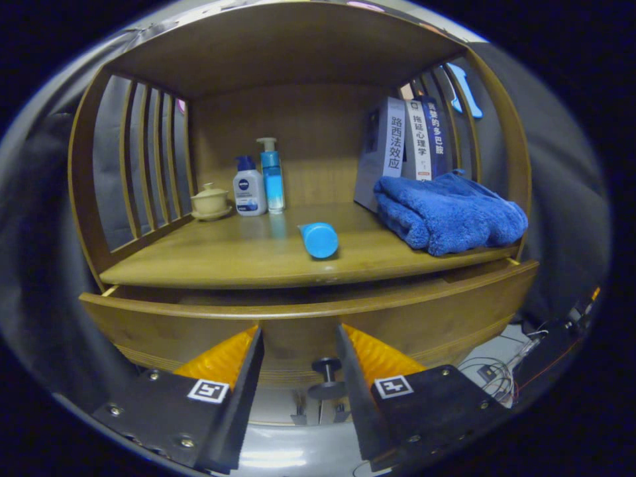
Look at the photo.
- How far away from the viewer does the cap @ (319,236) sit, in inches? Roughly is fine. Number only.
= 8
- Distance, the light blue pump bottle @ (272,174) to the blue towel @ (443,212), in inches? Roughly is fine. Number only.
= 13
